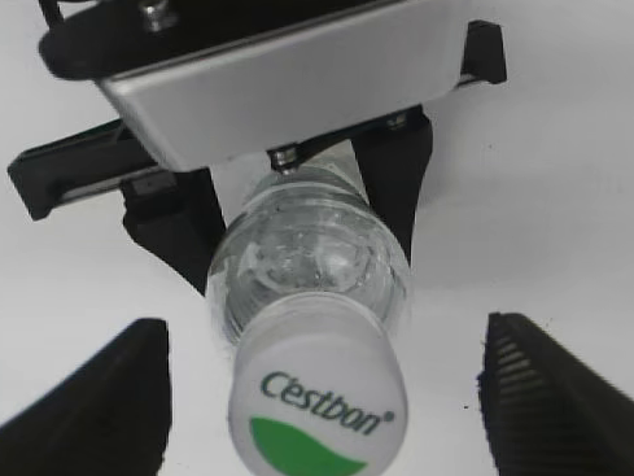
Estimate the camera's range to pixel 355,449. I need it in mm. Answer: Looks like 112 mm.
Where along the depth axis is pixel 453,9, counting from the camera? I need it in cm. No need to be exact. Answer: The camera is 12 cm from pixel 453,9.
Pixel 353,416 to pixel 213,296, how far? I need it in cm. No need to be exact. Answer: roughly 7 cm
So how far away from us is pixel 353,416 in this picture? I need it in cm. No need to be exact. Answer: That's 11 cm.
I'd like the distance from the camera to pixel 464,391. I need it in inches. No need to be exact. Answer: Roughly 12 in from the viewpoint.
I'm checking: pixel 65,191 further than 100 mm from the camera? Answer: yes
